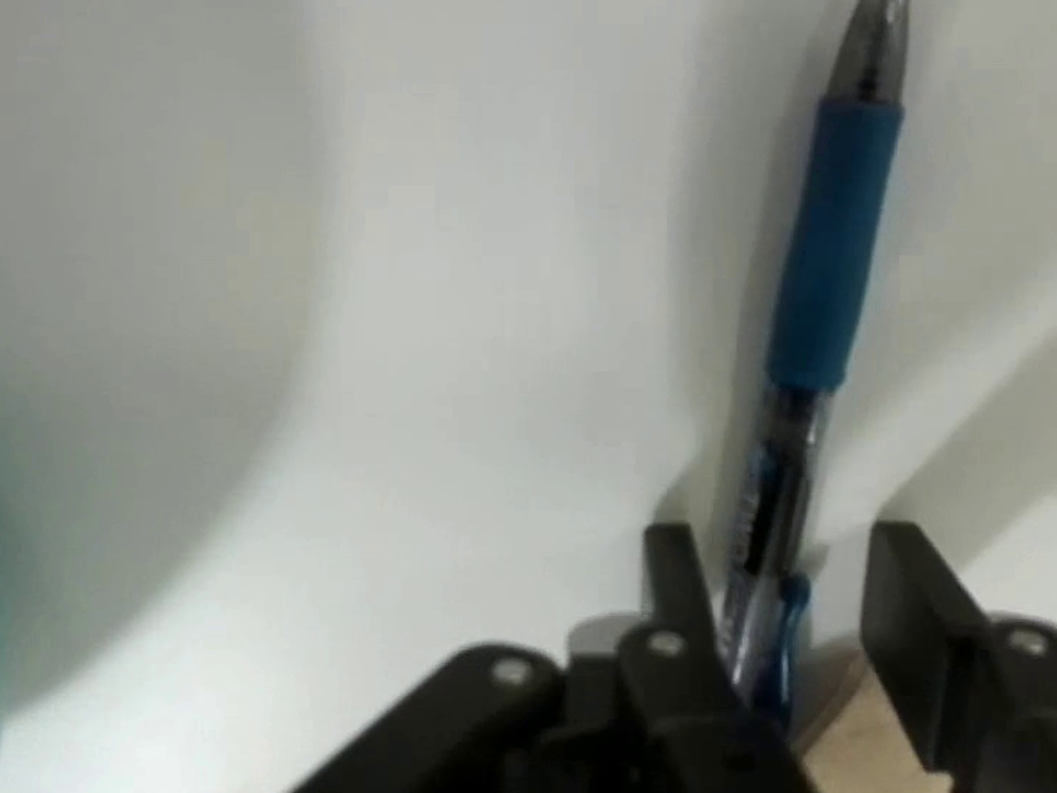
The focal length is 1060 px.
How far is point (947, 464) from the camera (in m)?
0.158
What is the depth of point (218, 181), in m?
0.144
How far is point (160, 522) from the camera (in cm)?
16.6
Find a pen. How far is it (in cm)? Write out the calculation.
Pixel: (860, 108)
Opposite edges: (770, 333), (851, 348)
Apparent span = sqrt((851 - 770)^2 + (348 - 333)^2) = 82 px
Real span ≈ 1.1 cm
Distance = focal length * real span / apparent span = 1060 * 1.1 / 82 = 14.2 cm
